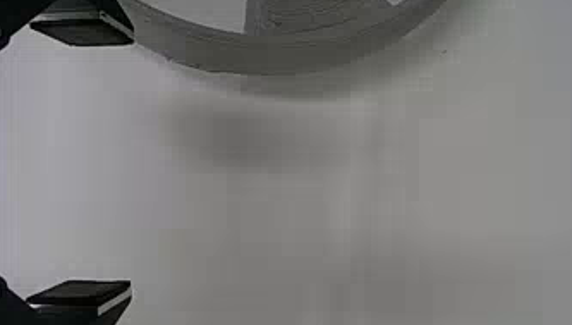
What's the depth to the point at 535,306, in cm? Use a full sentence.
From where the picture was taken, the point at 535,306 is about 24.4 centimetres away.
Calculate the distance from the point @ 272,55 to the point at 342,275. Report lengths in cm. Use a full sentence.
A straight line from the point @ 272,55 to the point at 342,275 would be 13.8 centimetres long.
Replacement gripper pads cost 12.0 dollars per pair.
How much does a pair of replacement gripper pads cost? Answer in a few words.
12.0 dollars
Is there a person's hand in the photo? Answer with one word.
No
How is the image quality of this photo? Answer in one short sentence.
The image is dull and grainy, with blocky compression marks.
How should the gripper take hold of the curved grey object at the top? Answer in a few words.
Grip it gently by its rim
